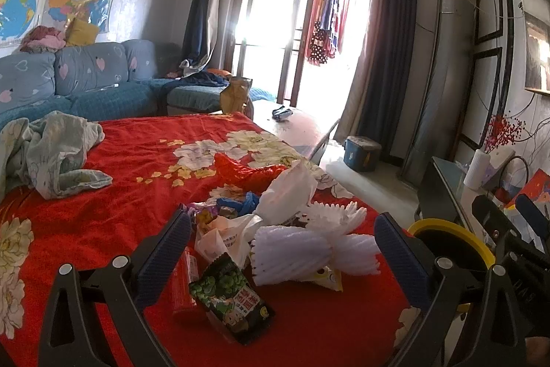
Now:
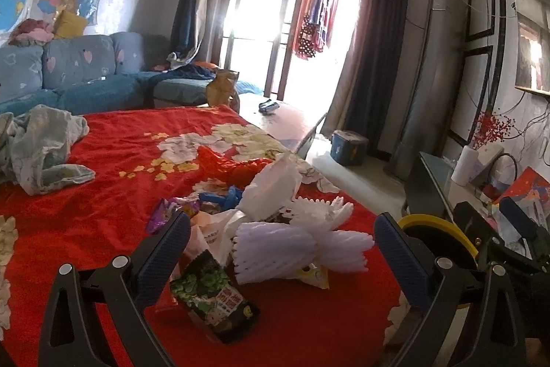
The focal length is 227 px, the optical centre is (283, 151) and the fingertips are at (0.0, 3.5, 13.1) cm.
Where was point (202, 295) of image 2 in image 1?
[220, 296]
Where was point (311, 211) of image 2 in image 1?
[326, 215]
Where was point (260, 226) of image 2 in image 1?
[277, 230]
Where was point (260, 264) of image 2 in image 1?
[276, 266]
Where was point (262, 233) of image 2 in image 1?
[279, 236]
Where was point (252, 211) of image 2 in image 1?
[269, 216]
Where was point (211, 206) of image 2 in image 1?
[228, 211]
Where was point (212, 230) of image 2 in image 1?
[230, 234]
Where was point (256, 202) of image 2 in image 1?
[273, 207]
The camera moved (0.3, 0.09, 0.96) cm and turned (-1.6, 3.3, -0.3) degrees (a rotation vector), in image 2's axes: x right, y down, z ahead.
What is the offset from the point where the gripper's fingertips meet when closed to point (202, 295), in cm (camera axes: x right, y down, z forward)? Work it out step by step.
Same point in image 1: (220, 296)
Lens distortion: too large to triangulate
Estimated depth: about 15.6 cm
Right of the camera: about -6.9 cm
Down from the camera: about 12.2 cm
From the fingertips = (right, down, depth) - fingertips = (-6.9, 12.2, 15.6) - (0.0, 3.5, 13.1) = (-6.9, 8.7, 2.5) cm
Between the fingers? no
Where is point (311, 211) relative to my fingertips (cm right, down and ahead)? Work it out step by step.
Same point in image 1: (326, 215)
Lens distortion: small
Corrected for the turn = (326, 215) rotated by (1.6, -3.3, 0.3) degrees = (312, 208)
Shift in y = 208 - 211 = -3 px, too small to triangulate
Estimated depth: about 23.7 cm
Right of the camera: about 3.1 cm
Down from the camera: about 6.4 cm
From the fingertips = (right, down, depth) - fingertips = (3.1, 6.4, 23.7) - (0.0, 3.5, 13.1) = (3.1, 2.9, 10.6) cm
Between the fingers? no
